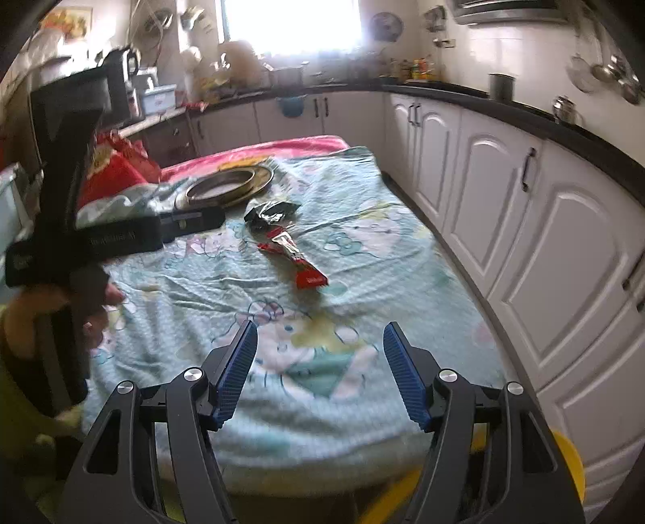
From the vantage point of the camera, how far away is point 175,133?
0.97 meters

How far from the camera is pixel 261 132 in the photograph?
1371mm

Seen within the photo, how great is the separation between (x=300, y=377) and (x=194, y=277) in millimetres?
174

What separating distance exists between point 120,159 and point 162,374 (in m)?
0.58

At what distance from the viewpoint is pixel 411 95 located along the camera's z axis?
0.97 m

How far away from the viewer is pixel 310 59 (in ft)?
4.79

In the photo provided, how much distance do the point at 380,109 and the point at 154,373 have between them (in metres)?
1.70

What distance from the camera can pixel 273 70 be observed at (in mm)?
1187

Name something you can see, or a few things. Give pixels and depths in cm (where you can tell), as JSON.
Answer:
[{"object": "red bag", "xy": [117, 165]}, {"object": "light green cartoon-print cloth", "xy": [355, 250], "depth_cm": 27.7}, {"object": "red wrapper", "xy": [296, 260], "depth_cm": 24.1}, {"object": "black crumpled wrapper", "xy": [272, 214], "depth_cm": 32.7}]

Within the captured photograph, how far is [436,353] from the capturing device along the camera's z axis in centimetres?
17.6

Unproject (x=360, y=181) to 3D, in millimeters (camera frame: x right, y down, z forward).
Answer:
(68, -142, 399)

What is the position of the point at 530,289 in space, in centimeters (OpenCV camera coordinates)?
(59.6, 7.0, 51.1)

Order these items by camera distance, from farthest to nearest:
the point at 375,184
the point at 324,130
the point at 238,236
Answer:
1. the point at 324,130
2. the point at 375,184
3. the point at 238,236

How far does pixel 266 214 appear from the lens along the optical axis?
322mm

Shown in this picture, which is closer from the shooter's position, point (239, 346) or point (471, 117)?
point (239, 346)

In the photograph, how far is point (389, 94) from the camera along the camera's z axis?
1216 millimetres

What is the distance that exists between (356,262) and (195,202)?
0.29 m

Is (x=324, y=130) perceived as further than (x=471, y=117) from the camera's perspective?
Yes
